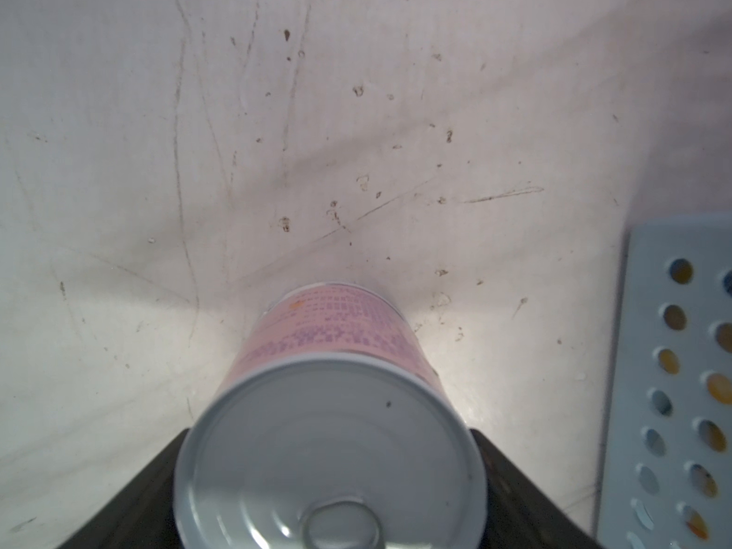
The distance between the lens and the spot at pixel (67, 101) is 4.1 in.
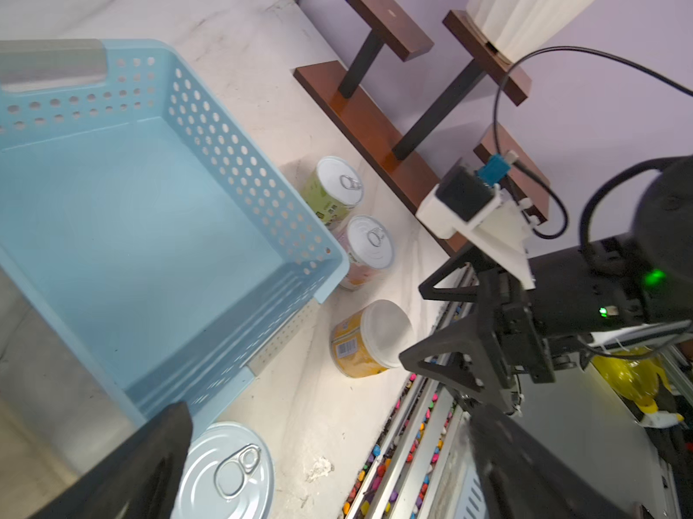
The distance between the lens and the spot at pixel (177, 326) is 10.4 in.
